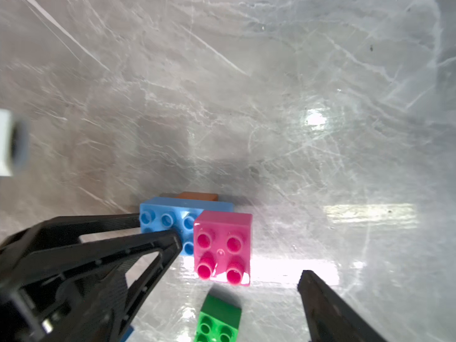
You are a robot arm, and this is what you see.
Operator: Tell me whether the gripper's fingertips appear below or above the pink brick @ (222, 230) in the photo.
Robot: below
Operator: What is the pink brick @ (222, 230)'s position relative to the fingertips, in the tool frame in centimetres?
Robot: 0.4 to the right, 0.9 up, 2.2 forward
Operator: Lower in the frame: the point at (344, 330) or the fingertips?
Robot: the point at (344, 330)
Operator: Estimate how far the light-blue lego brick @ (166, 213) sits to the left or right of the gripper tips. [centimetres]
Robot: 3.2 to the left
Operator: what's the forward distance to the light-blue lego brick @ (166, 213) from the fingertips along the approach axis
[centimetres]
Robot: 4.8
